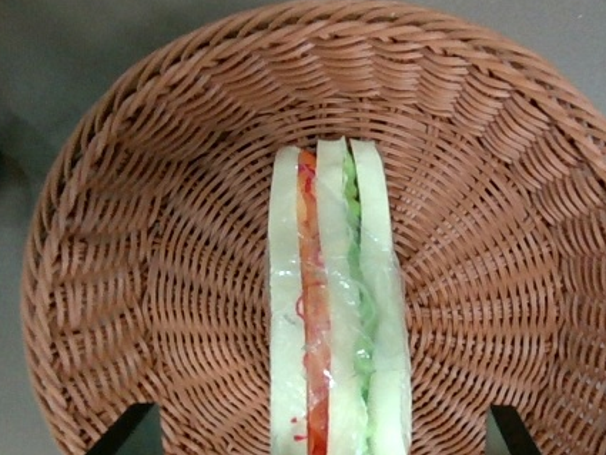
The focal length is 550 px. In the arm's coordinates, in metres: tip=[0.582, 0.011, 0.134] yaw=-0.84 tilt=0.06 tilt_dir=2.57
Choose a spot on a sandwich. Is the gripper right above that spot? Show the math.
Sandwich: at (338, 320)
Going straight down, the gripper lands at: (337, 375)
Error right in the picture ≈ -0.001 m
Error up in the picture ≈ 0.014 m
Picture right, in the arm's axes = (cos(yaw), sin(yaw)) = (cos(-0.84), sin(-0.84)) = (0.667, -0.745)
Picture up, in the arm's axes = (-sin(yaw), cos(yaw)) = (0.745, 0.667)
Move = error right · picture right + error up · picture up = -0.001 · (0.667, -0.745) + 0.014 · (0.745, 0.667) = (0.010, 0.010) m
Target = tip + move = (0.582, 0.011) + (0.010, 0.010) = (0.592, 0.021) m
Distance to move = √(0.010² + 0.010²) = 0.014 m
Lined up (within 0.02 m)? 0.014 < 0.02, so yes
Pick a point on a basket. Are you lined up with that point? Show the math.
Basket: at (167, 284)
Going straight down, the gripper lands at: (337, 375)
Error right in the picture ≈ -0.100 m
Error up in the picture ≈ 0.004 m
Picture right, in the arm's axes = (cos(yaw), sin(yaw)) = (cos(-0.84), sin(-0.84)) = (0.667, -0.745)
Picture up, in the arm's axes = (-sin(yaw), cos(yaw)) = (0.745, 0.667)
Move = error right · picture right + error up · picture up = -0.100 · (0.667, -0.745) + 0.004 · (0.745, 0.667) = (-0.064, 0.077) m
Target = tip + move = (0.582, 0.011) + (-0.064, 0.077) = (0.518, 0.088) m
Distance to move = √((-0.064)² + 0.077²) = 0.100 m
Lined up (within 0.02 m)? 0.100 ≥ 0.02, so no
